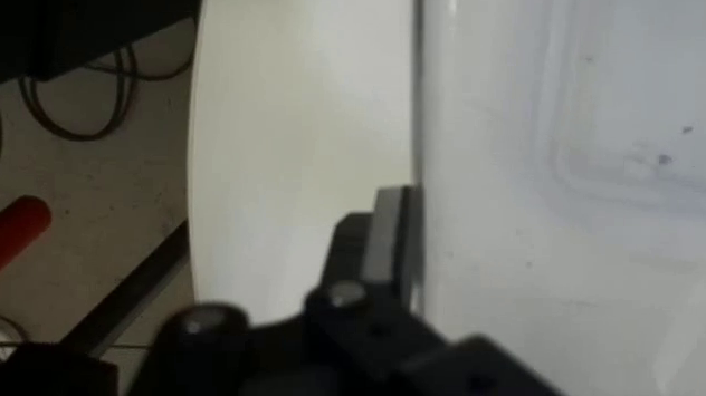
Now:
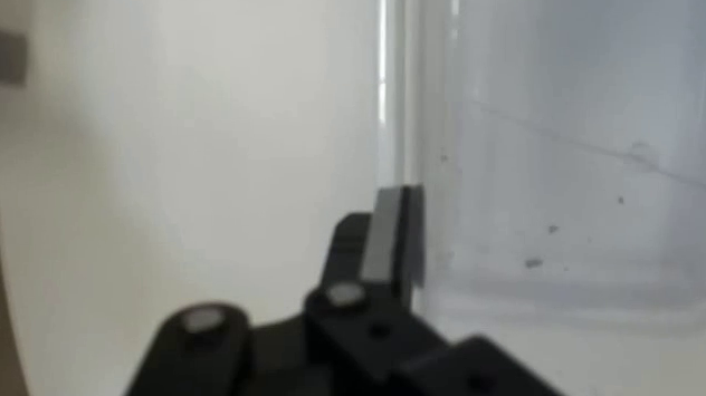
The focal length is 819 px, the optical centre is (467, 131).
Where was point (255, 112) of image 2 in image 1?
out of view
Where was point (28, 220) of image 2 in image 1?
[226, 51]
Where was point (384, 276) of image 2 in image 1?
on the gripper
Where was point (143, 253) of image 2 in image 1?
[320, 97]
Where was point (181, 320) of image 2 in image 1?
on the gripper
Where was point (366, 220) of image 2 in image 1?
on the gripper
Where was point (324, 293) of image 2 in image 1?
on the gripper
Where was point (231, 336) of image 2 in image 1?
on the gripper
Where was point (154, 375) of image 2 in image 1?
on the gripper
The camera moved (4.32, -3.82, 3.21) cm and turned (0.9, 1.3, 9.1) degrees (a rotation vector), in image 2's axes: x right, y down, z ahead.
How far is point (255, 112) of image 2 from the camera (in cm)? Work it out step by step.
Match in image 1: out of view, so can't triangulate
Depth ≈ 24.3 cm
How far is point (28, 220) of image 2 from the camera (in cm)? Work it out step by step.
Match in image 1: (226, 51)
Lens distortion: small
Corrected for the turn = (226, 51) rotated by (-0.9, -1.3, -9.1) degrees = (197, 104)
Shift in x = 197 - 28 = 169 px
Pixels from centre = 197 - 467 = -270 px
Depth = (focal length · move right - pixels from centre · move ahead) / shift = (819 · 4.32 - (-270) · 3.21) / 169 = (3538.08 - (-866.7)) / 169 = 4404.78 / 169 = 26.1 cm
